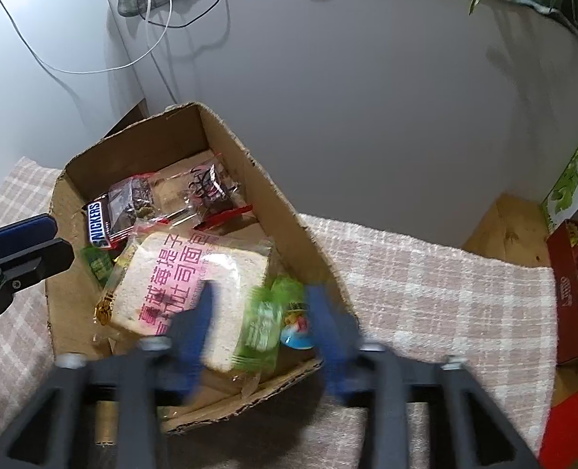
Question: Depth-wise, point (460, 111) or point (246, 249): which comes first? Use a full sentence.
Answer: Measured from the camera, the closer of point (460, 111) and point (246, 249) is point (246, 249).

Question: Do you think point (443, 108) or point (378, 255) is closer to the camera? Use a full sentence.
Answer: Between point (443, 108) and point (378, 255), the lens is nearest to point (378, 255).

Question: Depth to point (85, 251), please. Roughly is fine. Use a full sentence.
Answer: As far as I can tell, point (85, 251) is 21 cm from the camera.

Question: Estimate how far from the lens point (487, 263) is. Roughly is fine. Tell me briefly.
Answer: Point (487, 263) sits 20 cm from the camera.

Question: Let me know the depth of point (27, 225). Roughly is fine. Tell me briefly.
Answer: Point (27, 225) has a depth from the camera of 12 cm.

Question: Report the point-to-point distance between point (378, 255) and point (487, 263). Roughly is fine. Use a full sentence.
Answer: A straight line from point (378, 255) to point (487, 263) would be 10 cm long.

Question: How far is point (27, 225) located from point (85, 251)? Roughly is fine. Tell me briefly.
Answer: Straight-line distance, point (27, 225) to point (85, 251): 9 cm.

